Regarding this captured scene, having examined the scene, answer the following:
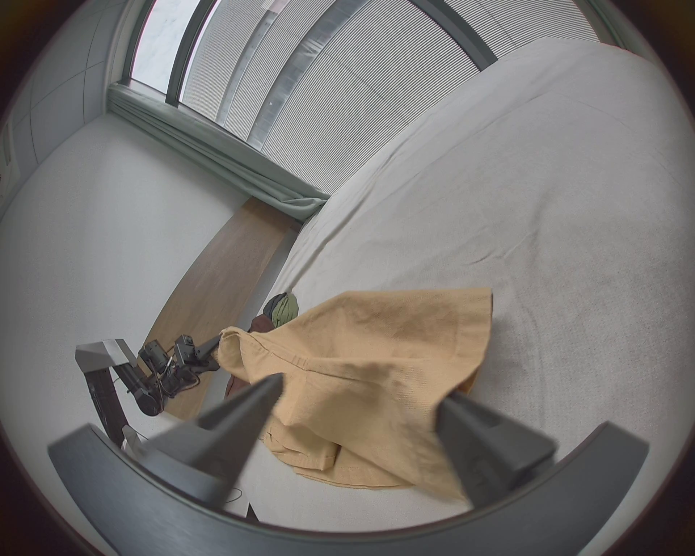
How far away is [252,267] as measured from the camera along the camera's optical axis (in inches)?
43.26

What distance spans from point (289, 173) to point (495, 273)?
1303mm

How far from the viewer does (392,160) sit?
1.958 feet

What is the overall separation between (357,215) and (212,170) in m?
1.274

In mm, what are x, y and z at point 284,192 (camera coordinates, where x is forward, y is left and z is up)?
(1198, 440, 597)

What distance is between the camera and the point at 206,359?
307 mm

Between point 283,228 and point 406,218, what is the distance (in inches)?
47.71

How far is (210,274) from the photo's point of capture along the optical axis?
0.926 m

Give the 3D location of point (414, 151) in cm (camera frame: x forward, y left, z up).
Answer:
(47.7, -19.9, 38.1)

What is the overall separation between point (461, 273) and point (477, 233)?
2.08 inches

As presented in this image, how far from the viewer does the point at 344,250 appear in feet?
1.564

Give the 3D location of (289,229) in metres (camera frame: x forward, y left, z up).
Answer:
(1.390, 0.450, 0.378)

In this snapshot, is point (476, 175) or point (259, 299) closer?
point (476, 175)

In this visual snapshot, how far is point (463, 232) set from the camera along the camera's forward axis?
19.9cm

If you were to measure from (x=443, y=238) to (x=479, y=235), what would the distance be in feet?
0.163

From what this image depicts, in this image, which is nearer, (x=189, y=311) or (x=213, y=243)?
(x=189, y=311)

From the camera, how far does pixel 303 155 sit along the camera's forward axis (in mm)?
1081

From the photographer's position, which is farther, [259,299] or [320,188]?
[320,188]

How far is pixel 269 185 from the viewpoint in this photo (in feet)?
3.801

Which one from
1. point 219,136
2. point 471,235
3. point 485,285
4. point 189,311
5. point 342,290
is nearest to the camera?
point 485,285

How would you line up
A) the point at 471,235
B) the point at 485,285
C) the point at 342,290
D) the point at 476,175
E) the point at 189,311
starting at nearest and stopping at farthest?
the point at 485,285 → the point at 471,235 → the point at 476,175 → the point at 342,290 → the point at 189,311

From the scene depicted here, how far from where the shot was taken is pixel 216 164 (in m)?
1.034

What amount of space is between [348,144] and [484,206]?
1.093 meters
